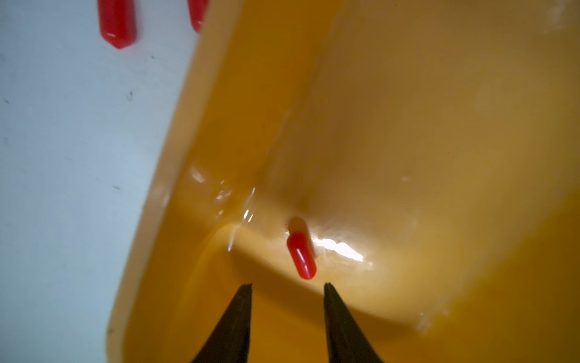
Fingertips to the shallow yellow-orange plastic storage box at (387, 120): how far? No need to be exact. Write numbers in words.

nine centimetres

